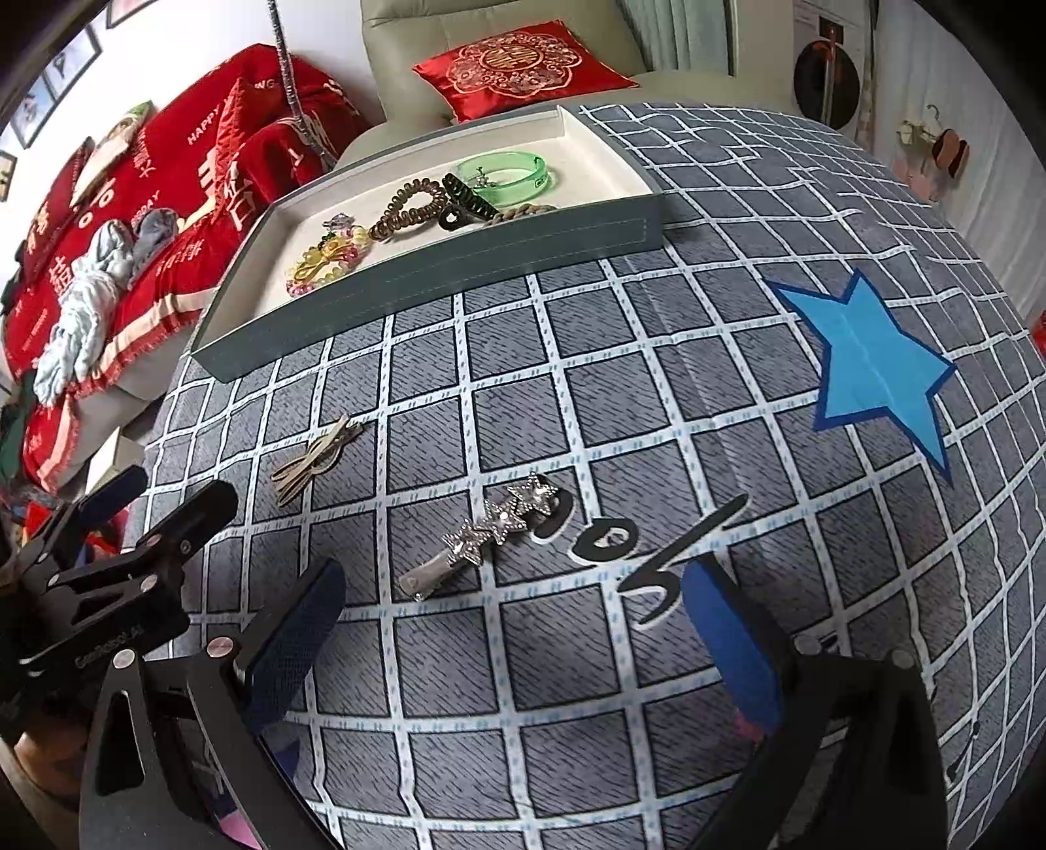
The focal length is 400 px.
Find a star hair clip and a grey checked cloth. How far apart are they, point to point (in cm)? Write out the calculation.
Star hair clip: pixel (528, 503), depth ≈ 13.7 cm
Grey checked cloth: pixel (503, 713), depth ≈ 10.8 cm
Offset in the image plane ≈ 6.6 cm
Depth offset = 13.7 - 10.8 = 2.9 cm
Total distance = √(offset in the image plane² + depth offset²) = √(6.6² + 2.9²) = 7.2 cm
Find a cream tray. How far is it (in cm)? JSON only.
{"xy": [608, 202], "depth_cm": 15.9}
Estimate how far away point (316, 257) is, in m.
0.240
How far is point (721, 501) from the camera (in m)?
0.125
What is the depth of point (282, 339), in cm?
20.0
